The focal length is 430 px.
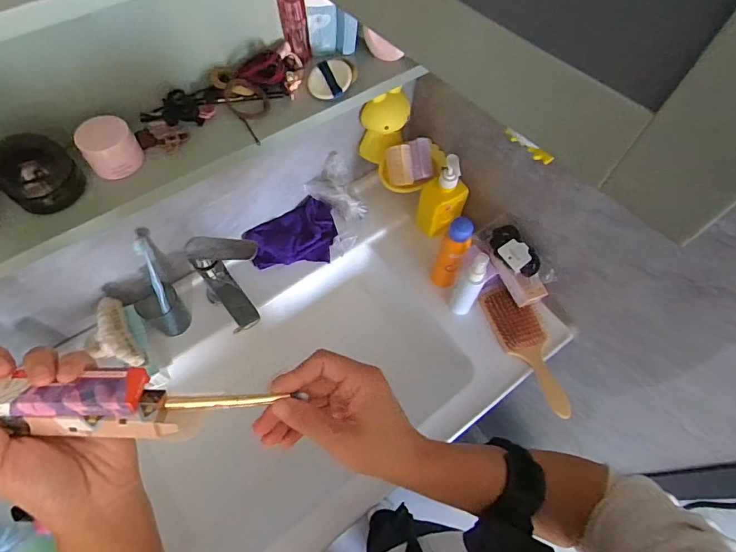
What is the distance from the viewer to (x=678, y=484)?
2.278ft

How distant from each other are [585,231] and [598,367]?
0.902 ft

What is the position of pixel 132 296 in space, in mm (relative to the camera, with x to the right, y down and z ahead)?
(-377, 33, 692)

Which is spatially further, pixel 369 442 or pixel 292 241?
pixel 292 241

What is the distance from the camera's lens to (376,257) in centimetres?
80.9

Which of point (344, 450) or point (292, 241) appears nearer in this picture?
point (344, 450)

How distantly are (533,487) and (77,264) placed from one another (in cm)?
62.8

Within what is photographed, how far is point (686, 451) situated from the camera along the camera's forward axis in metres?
0.702

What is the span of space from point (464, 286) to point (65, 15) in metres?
0.568

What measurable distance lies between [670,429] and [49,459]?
828 mm

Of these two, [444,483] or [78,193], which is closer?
[444,483]

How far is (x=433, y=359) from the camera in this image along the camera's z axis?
2.542 feet

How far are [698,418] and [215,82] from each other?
31.92 inches

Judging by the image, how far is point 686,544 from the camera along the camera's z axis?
27.6 centimetres

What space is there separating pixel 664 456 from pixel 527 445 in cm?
36.0

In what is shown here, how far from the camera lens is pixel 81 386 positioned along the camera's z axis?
0.884 feet

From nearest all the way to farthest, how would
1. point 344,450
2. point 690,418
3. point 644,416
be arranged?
point 344,450 → point 690,418 → point 644,416

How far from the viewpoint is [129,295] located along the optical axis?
0.689 metres

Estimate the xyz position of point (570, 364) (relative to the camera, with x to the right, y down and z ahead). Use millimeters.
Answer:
(389, 170, 827)

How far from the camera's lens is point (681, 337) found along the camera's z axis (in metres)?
0.588

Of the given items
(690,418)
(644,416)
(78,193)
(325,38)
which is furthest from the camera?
(644,416)

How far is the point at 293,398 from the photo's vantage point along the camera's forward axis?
302 millimetres

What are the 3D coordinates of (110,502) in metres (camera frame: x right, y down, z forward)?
(-0.166, 0.146, 0.278)
